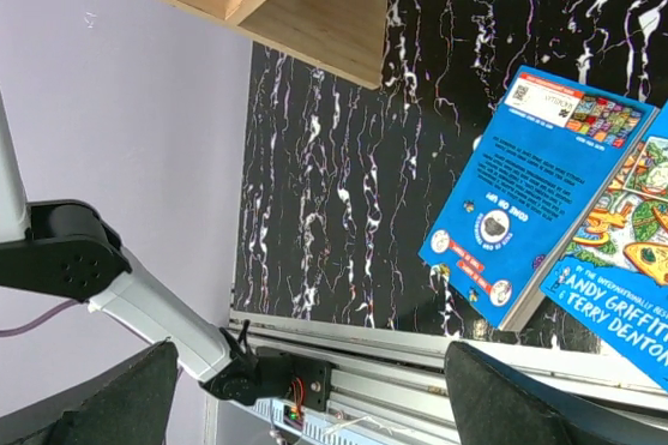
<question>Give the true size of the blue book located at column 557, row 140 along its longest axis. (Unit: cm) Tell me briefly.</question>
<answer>Looks like 19.5 cm.</answer>
